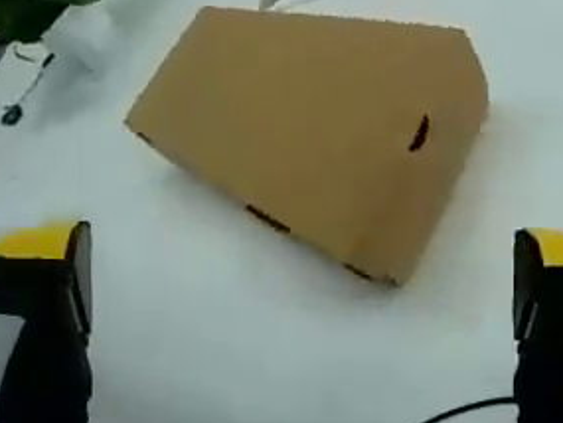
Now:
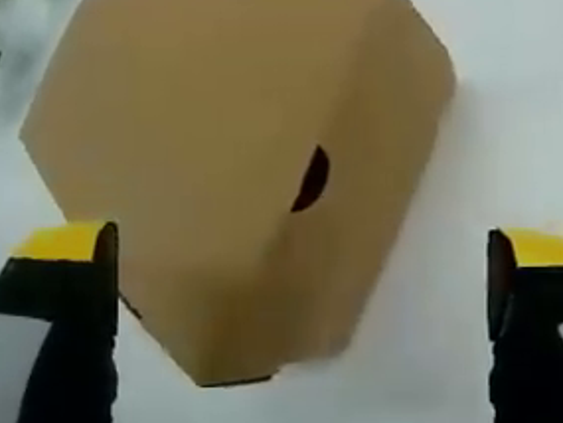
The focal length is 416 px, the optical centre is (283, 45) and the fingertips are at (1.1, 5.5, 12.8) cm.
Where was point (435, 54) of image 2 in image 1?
[481, 87]
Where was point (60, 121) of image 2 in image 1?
[174, 111]
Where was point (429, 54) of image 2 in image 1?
[479, 87]
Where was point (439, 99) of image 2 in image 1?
[479, 121]
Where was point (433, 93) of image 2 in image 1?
[479, 111]
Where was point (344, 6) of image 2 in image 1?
[426, 49]
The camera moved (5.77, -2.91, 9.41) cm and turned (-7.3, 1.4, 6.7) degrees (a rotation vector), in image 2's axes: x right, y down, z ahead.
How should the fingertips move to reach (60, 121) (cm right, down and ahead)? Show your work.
Match in image 1: (174, 111)
Lens distortion: too large to triangulate
Estimated depth ≈ 25.4 cm
Right of the camera ≈ -15.4 cm
Down from the camera ≈ 5.2 cm
From the fingertips = (right, down, depth) - fingertips = (-15.4, 5.2, 25.4) - (1.1, 5.5, 12.8) = (-16.5, -0.3, 12.6) cm
Is that point where the fingertips would close? no
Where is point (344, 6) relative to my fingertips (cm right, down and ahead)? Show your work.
Match in image 1: (426, 49)
Lens distortion: too large to triangulate
Estimated depth ≈ 14.8 cm
Right of the camera = (x - centre x) · depth / focal length = (344 - 283) · 14.8 / 416 = 2.2 cm
Down from the camera = (y - centre y) · depth / focal length = (6 - 45) · 14.8 / 416 = -1.4 cm
From the fingertips = (right, down, depth) - fingertips = (2.2, -1.4, 14.8) - (1.1, 5.5, 12.8) = (1.1, -6.9, 2.0) cm
Is that point where the fingertips would close? no
